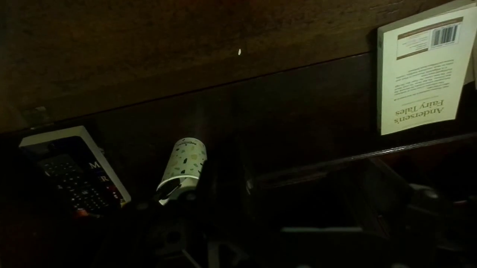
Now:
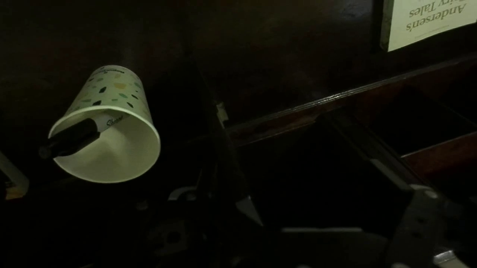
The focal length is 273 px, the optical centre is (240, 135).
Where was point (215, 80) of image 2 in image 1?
[252, 147]
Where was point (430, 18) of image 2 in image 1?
[413, 115]
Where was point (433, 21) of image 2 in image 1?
[417, 117]
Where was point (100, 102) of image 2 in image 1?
[184, 171]
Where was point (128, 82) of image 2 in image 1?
[198, 152]
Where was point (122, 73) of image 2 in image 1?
[195, 145]
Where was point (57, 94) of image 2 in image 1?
[155, 151]
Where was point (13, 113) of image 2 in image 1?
[130, 160]
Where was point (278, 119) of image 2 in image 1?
[296, 172]
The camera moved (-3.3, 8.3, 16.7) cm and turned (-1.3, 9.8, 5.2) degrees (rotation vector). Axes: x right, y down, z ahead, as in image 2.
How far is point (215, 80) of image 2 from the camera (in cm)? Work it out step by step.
Same point in image 1: (252, 147)
Lens distortion: small
Without the rotation = (252, 147) rotated by (1.3, -9.8, -5.2) degrees = (206, 142)
Parallax in y = 142 − 80 = 62 px
Pixels from centre = 142 − 135 = 7 px
Depth = (focal length × move down − pixels from centre × move ahead) ÷ parallax = (273 × 8.3 − 7 × 16.7) ÷ 62 = (2265.9 − 116.9) ÷ 62 = 2149 ÷ 62 = 34.7 cm
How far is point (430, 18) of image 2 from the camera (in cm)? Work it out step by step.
Same point in image 1: (413, 115)
Lens distortion: small
Without the rotation = (413, 115) rotated by (1.3, -9.8, -5.2) degrees = (351, 98)
Parallax in y = 98 − 18 = 80 px
Pixels from centre = 98 − 135 = -37 px
Depth = (focal length × move down − pixels from centre × move ahead) ÷ parallax = (273 × 8.3 − (-37) × 16.7) ÷ 80 = (2265.9 − (-617.9)) ÷ 80 = 2883.8 ÷ 80 = 36.0 cm
